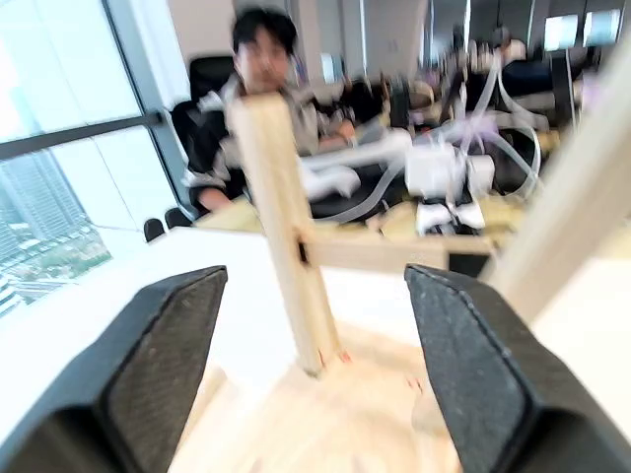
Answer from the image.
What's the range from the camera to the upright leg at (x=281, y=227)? 8.1 in
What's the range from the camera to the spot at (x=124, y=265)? 21.0 in
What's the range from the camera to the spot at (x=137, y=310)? 2.6 in
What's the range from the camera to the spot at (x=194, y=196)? 44.0 in
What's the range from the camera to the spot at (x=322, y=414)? 8.9 in
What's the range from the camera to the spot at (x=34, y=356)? 14.2 in
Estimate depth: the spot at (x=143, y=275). 19.4 in
